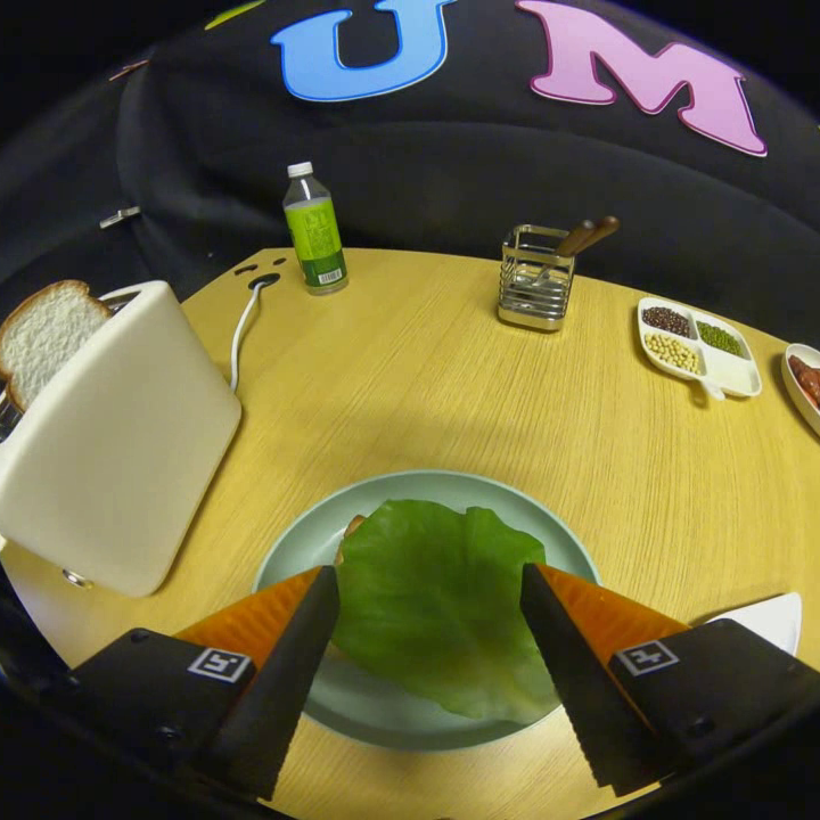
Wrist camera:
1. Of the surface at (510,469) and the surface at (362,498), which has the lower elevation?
The surface at (510,469)
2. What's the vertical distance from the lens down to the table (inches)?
About 9.3 in
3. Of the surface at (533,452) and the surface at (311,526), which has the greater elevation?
The surface at (311,526)
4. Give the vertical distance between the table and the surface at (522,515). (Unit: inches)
About 0.9 in
